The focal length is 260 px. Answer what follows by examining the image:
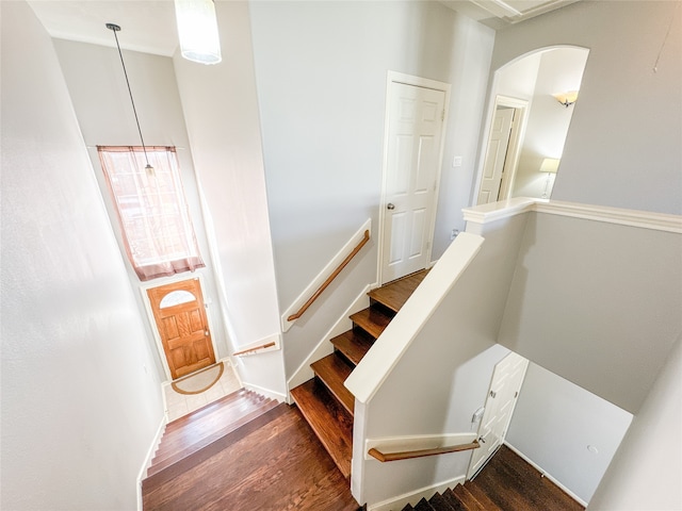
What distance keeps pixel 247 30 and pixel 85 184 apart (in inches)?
87.2

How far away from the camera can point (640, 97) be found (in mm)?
2074

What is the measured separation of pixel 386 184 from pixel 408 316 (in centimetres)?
145

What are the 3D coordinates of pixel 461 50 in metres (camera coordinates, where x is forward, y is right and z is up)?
(2.63, 1.22, 2.08)

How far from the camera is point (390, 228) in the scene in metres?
2.62

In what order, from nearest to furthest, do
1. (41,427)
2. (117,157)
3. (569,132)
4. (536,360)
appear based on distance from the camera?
(41,427) < (536,360) < (569,132) < (117,157)

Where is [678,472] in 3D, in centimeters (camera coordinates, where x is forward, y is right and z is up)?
(53, 68, -44)

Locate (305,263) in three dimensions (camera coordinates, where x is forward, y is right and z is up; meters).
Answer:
(2.10, -0.29, -0.06)

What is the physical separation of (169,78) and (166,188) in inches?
55.1

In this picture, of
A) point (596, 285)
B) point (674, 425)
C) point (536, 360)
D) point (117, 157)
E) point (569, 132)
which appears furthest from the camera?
point (117, 157)

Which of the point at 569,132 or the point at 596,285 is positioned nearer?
the point at 596,285

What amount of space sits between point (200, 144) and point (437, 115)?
2656 millimetres

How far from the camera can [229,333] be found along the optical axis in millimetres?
4316

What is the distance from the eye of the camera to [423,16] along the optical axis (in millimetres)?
2211

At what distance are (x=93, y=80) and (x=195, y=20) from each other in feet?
9.49

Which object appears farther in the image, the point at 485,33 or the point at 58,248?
the point at 485,33

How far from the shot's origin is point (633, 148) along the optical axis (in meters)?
2.15

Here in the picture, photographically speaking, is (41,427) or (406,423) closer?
(41,427)

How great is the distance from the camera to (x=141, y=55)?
3.11 m

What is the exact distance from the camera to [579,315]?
1781mm

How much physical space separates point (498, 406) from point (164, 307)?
15.9 ft

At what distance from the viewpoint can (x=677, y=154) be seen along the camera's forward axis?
1969 millimetres

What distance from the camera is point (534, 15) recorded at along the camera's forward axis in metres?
2.54
